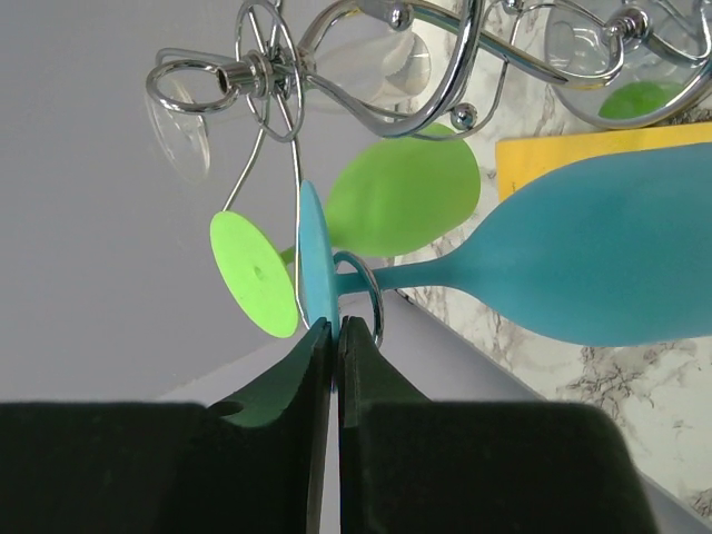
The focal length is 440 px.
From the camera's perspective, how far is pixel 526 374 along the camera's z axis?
564 millimetres

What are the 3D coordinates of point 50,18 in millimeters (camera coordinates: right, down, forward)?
(-263, -216, 367)

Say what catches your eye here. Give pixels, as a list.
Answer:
- green glass (395, 200)
- rack (367, 68)

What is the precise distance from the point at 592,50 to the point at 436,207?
0.687ft

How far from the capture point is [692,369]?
1.289ft

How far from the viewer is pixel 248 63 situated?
0.571 feet

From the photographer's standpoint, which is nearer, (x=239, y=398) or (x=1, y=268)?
(x=239, y=398)

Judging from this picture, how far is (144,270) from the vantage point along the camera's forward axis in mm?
518

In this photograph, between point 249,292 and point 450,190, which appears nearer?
point 249,292

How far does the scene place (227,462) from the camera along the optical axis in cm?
4.3

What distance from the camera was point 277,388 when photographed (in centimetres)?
8.5

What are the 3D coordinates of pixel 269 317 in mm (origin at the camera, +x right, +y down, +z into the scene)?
(-50, 25, 241)

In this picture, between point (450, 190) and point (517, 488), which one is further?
point (450, 190)

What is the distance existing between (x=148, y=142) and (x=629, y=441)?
2.000 ft

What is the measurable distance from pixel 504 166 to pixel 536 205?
0.350 m

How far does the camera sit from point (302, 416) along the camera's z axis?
0.242 feet

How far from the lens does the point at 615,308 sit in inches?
5.62

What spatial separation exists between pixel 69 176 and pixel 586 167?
46.4cm
